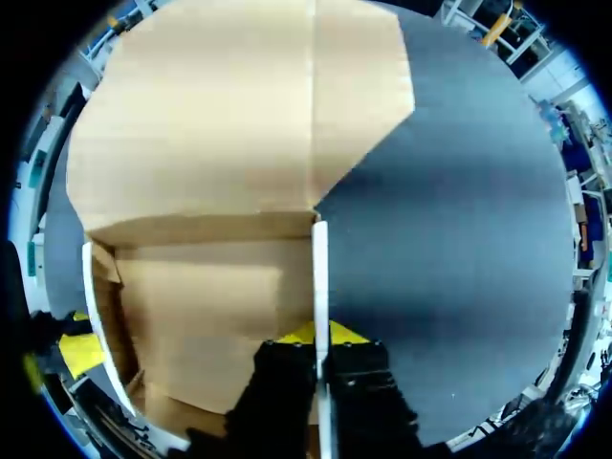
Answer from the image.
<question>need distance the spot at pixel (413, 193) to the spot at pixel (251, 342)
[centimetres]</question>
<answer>approx 14.0 cm</answer>
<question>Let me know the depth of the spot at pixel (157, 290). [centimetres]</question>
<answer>10.8 cm.</answer>
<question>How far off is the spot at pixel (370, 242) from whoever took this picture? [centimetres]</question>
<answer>Around 11.5 cm.</answer>
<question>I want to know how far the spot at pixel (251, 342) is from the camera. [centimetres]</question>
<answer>I'd say 10.8 cm.</answer>
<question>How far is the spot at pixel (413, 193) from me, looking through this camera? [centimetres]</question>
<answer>Looks like 11.8 cm.</answer>
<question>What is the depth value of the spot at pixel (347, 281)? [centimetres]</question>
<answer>The depth is 11.3 cm.</answer>
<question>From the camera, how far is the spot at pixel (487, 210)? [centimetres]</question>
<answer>Roughly 11.9 cm.</answer>
